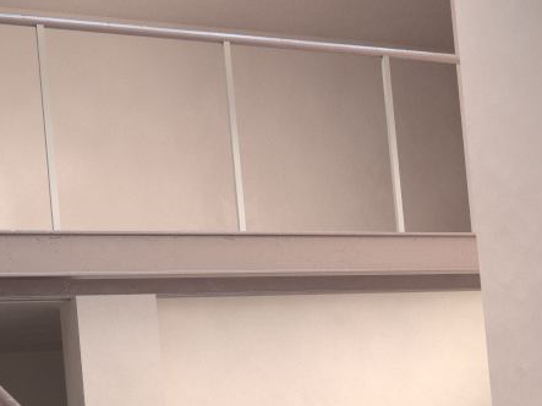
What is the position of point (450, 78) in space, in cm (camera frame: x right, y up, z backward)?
(145, 99, -915)

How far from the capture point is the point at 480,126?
2.04 meters

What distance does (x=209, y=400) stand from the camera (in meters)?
5.95

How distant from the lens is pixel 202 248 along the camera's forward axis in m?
5.38

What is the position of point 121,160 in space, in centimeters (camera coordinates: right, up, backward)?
(-101, 27, -803)

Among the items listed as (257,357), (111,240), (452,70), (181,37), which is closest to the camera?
(111,240)

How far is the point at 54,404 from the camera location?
804 centimetres

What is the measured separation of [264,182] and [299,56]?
3.37 feet

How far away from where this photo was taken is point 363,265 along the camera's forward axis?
223 inches

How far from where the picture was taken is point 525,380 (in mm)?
1879

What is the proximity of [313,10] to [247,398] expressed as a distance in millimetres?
3330

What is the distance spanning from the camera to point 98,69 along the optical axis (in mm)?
8120

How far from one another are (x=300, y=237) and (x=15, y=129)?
2951mm

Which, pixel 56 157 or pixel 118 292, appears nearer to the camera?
pixel 118 292

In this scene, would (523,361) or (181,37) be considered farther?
(181,37)

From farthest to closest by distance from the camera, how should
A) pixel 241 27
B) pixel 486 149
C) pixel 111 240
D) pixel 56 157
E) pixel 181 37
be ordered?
pixel 241 27, pixel 56 157, pixel 181 37, pixel 111 240, pixel 486 149

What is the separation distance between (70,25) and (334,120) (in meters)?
3.56

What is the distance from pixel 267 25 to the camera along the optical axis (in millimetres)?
8516

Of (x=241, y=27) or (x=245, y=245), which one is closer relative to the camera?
(x=245, y=245)

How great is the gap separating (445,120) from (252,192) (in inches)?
70.8

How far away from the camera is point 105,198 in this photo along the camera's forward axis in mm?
7918

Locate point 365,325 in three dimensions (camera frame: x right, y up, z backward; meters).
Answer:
(0.54, -0.70, -6.37)

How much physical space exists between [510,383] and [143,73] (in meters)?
6.54
